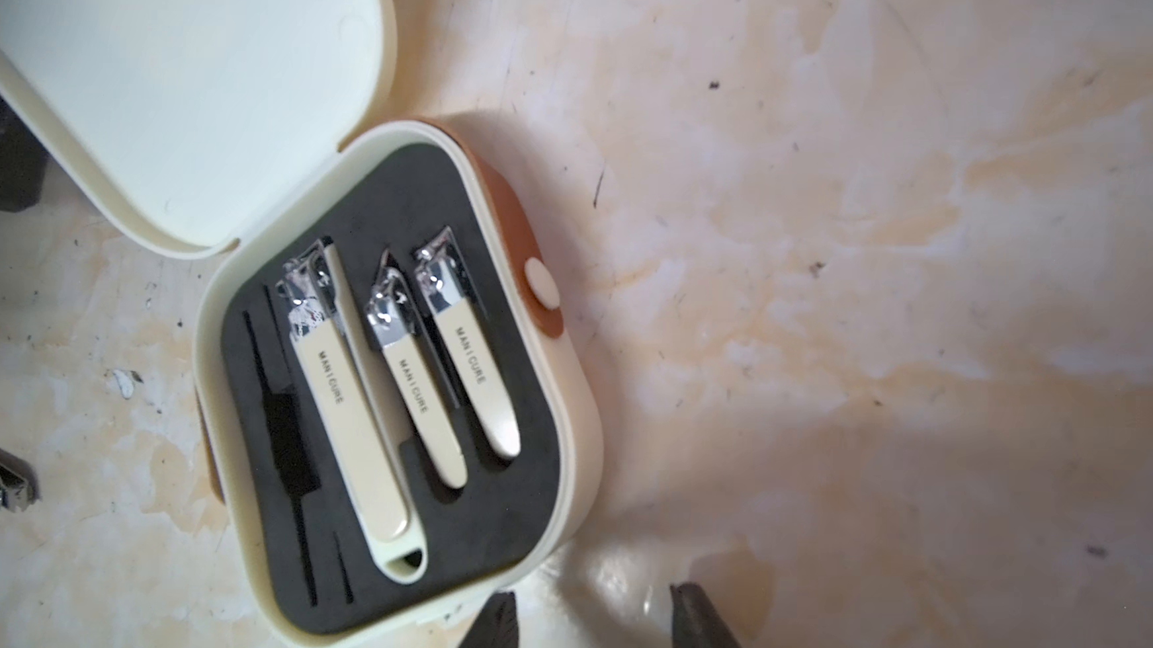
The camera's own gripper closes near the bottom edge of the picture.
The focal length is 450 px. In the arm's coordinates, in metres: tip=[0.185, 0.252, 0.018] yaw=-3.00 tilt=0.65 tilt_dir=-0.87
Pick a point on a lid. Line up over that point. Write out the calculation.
Lid: pixel (190, 94)
Spot straight below the gripper: (608, 605)
Gap right in the image ≈ -0.135 m
Gap up in the image ≈ 0.138 m
Image right, in the arm's axes = (cos(yaw), sin(yaw)) = (cos(-3.00), sin(-3.00)) = (-0.990, -0.141)
Image up, in the arm's axes = (-sin(yaw), cos(yaw)) = (0.141, -0.990)
Move = gap right × image right + gap up × image up = -0.135 × (-0.990, -0.141) + 0.138 × (0.141, -0.990) = (0.153, -0.118) m
Target = tip + move = (0.185, 0.252) + (0.153, -0.118) = (0.338, 0.134) m
Length of the move = √(0.153² + (-0.118)²) = 0.193 m
Lined up before the move (within 0.02 m)? 0.193 ≥ 0.02, so no
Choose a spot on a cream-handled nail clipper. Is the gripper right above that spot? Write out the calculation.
Cream-handled nail clipper: pixel (389, 519)
Spot straight below the gripper: (608, 605)
Gap right in the image ≈ -0.052 m
Gap up in the image ≈ 0.018 m
Image right, in the arm's axes = (cos(yaw), sin(yaw)) = (cos(-3.00), sin(-3.00)) = (-0.990, -0.141)
Image up, in the arm's axes = (-sin(yaw), cos(yaw)) = (0.141, -0.990)
Move = gap right × image right + gap up × image up = -0.052 × (-0.990, -0.141) + 0.018 × (0.141, -0.990) = (0.054, -0.010) m
Target = tip + move = (0.185, 0.252) + (0.054, -0.010) = (0.239, 0.242) m
Length of the move = √(0.054² + (-0.010)²) = 0.055 m
Lined up (within 0.02 m)? 0.055 ≥ 0.02, so no
